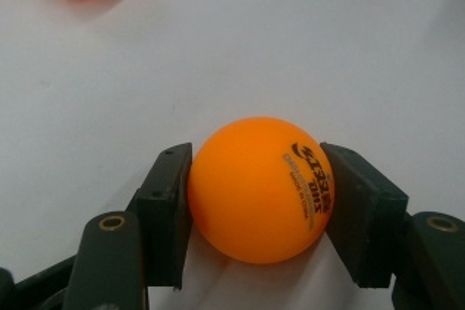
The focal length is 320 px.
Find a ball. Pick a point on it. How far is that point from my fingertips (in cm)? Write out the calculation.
Where the fingertips would meet: at (251, 171), depth ~ 11.2 cm
Ball: at (260, 177), depth ~ 6.5 cm
Ahead = object depth - fingertip depth = 6.5 - 11.2 = -4.7 cm
Right of the fingertips ~ -0.2 cm
Down from the fingertips ~ 0.0 cm
Straight-line distance = sqrt(ahead**2 + right**2 + down**2) = sqrt((-4.7)**2 + (-0.2)**2 + 0.0**2) = 4.7 cm
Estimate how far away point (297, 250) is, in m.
0.072
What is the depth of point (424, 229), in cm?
6.3
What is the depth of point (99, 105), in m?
0.129
